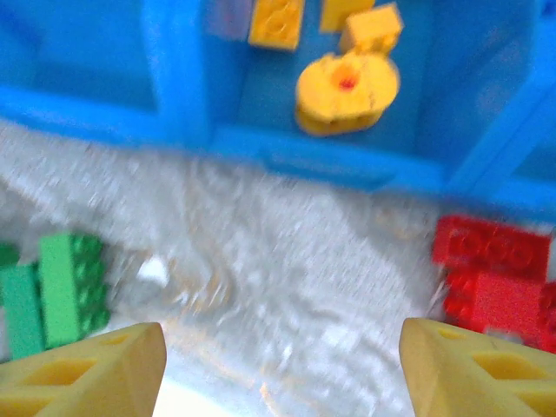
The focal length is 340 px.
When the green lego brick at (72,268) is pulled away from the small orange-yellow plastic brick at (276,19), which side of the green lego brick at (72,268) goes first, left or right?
left
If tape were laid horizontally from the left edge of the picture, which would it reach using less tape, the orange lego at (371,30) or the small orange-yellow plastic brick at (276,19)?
the small orange-yellow plastic brick
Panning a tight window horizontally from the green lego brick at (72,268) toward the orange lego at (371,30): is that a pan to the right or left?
right
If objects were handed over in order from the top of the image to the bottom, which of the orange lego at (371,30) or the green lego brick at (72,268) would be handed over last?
the green lego brick
